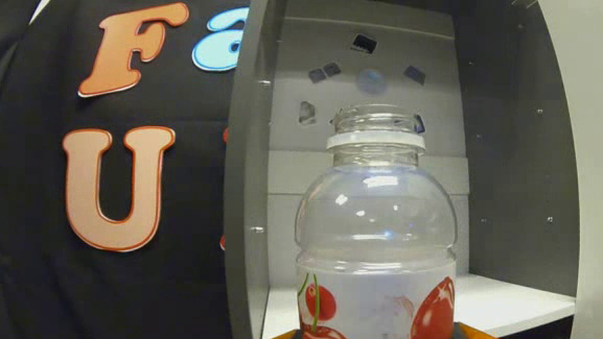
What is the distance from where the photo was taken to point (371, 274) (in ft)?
0.306

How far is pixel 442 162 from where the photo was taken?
1.761 ft

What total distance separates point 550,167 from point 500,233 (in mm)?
154

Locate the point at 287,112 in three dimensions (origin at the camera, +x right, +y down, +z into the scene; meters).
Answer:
(-0.025, -0.110, 0.561)

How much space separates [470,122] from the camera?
1.762 feet

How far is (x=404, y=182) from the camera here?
108 millimetres

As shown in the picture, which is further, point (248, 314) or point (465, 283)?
point (465, 283)

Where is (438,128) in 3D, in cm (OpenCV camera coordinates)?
(24.4, -8.6, 56.1)

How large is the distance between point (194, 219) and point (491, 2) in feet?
2.433

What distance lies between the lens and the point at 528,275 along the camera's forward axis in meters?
0.354

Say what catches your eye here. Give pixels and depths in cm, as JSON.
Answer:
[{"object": "cabinet", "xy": [376, 37], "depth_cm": 59.6}]

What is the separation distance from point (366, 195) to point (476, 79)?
0.539 meters

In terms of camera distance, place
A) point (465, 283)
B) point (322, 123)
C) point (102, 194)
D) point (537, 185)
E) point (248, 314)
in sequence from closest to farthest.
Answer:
point (248, 314) → point (537, 185) → point (465, 283) → point (322, 123) → point (102, 194)

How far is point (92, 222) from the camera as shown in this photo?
26.03 inches

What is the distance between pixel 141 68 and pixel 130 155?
25.3 cm

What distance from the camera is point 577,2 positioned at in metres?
0.246

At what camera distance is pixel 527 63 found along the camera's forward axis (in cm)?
37.4

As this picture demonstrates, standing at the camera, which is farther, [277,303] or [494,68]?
[494,68]
